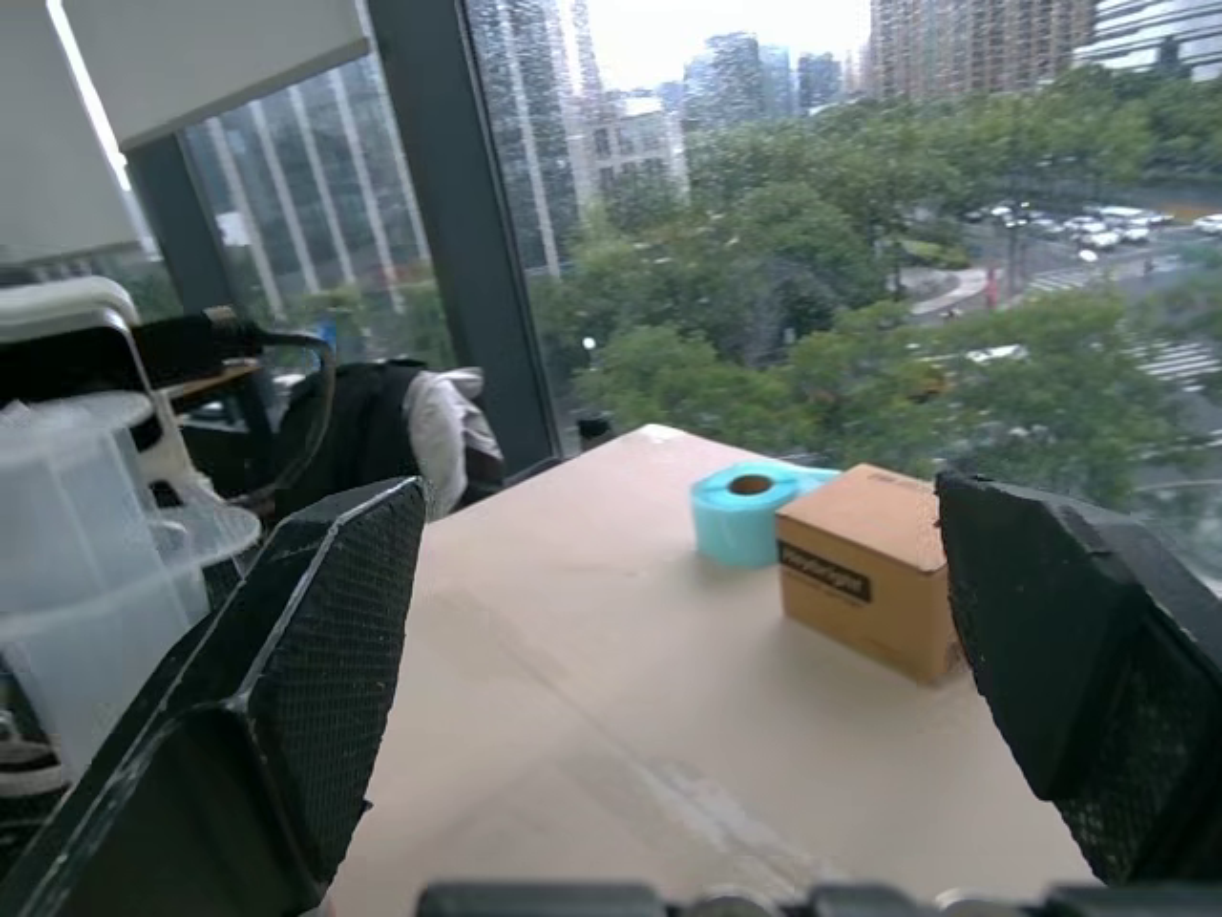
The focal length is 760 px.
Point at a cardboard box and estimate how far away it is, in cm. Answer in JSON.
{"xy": [867, 568], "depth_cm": 46.6}
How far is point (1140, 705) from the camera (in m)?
0.06
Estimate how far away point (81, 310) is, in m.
0.20
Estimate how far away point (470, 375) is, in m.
1.16
